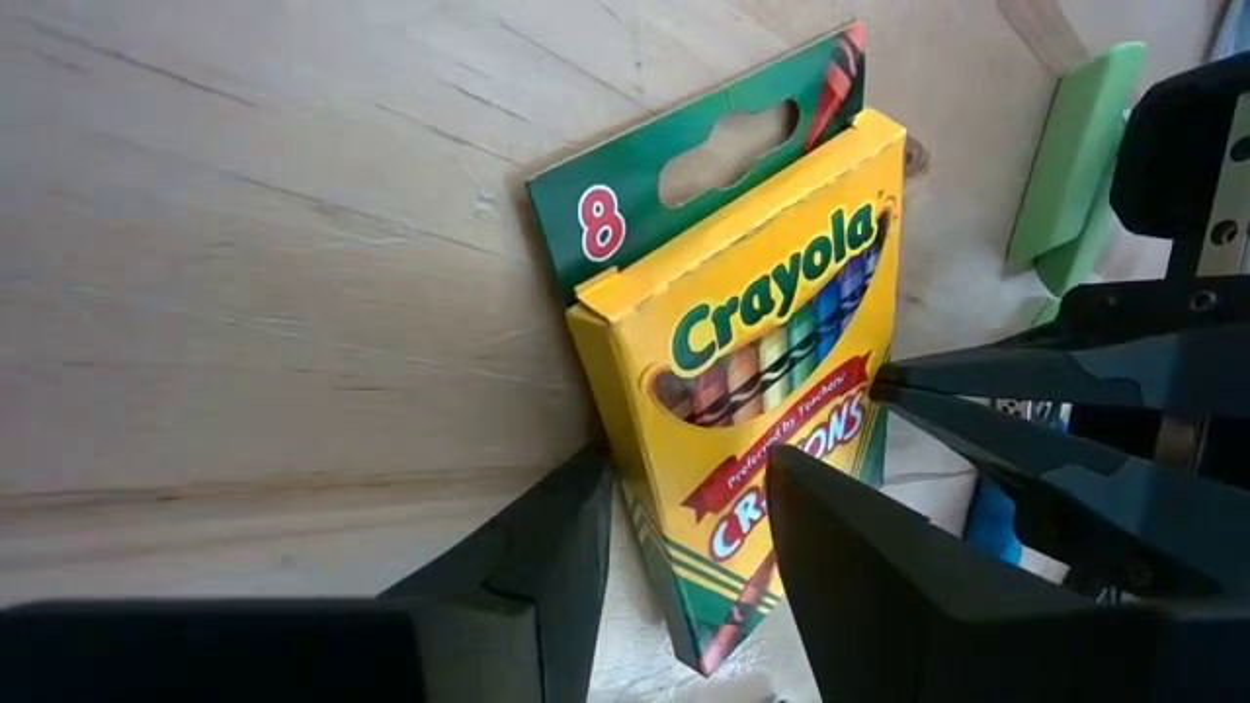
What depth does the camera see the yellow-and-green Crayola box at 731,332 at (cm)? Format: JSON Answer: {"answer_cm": 10.0}
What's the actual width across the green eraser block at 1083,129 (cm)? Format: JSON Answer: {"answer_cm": 2.0}
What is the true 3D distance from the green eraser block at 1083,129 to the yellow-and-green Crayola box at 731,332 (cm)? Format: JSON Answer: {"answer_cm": 13.0}
